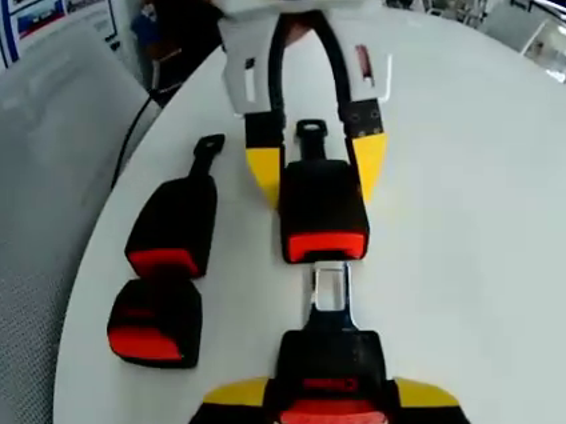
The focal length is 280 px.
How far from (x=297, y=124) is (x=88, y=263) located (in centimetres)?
22.6

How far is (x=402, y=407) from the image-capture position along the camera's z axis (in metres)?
0.069

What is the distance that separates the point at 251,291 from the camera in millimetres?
160

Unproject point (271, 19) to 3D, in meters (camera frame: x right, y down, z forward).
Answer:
(-0.010, -0.109, 0.131)

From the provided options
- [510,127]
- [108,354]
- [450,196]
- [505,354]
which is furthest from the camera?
[510,127]

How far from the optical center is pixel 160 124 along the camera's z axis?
32.0 centimetres

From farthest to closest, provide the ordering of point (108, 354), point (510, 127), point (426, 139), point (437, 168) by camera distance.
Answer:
point (510, 127), point (426, 139), point (437, 168), point (108, 354)

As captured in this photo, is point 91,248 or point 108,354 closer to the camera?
point 108,354

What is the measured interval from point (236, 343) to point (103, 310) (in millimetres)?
104

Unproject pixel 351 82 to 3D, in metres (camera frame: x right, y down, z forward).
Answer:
(0.036, -0.076, 0.146)

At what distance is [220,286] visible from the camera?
0.537 feet

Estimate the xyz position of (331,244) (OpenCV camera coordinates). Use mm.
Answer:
(27, 18, 152)

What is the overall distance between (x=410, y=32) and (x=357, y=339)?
0.883 metres

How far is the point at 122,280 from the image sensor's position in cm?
17.4

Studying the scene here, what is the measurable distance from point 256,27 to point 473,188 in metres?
0.207

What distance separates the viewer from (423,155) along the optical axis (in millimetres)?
233

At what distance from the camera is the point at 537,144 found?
0.844 ft

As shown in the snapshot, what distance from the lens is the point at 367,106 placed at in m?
0.151

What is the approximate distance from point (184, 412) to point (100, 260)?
137mm

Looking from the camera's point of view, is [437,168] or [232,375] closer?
[232,375]

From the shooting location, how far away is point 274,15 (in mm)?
129

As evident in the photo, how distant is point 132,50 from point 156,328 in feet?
7.925

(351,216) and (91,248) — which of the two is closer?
(351,216)
